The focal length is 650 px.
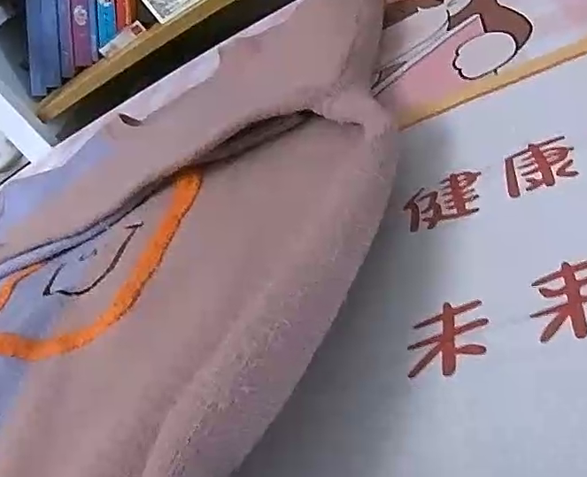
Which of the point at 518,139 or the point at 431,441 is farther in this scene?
the point at 518,139

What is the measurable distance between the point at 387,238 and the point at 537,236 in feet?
0.19

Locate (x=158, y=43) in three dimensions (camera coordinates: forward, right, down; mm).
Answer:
(652, -130, -203)

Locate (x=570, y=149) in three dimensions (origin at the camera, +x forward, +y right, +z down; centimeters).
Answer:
(20.8, 9.4, -3.2)

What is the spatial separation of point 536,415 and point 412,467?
3.3cm

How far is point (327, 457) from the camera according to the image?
16.5 cm

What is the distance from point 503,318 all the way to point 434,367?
0.076 feet

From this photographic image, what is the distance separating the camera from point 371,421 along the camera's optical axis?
0.17 meters

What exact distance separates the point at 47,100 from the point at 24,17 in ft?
0.50

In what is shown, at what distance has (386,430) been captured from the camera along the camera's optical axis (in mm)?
164

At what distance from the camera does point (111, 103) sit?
2.415 feet

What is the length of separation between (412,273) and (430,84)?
0.419 feet

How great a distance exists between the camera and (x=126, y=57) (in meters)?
0.67

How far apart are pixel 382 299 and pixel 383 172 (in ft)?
0.15

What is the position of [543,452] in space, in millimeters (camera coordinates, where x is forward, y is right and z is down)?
(135, 57, 44)

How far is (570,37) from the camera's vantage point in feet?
0.87

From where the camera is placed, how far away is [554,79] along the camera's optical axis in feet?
0.81

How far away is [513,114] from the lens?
0.24 meters

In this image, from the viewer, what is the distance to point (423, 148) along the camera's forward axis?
0.26m
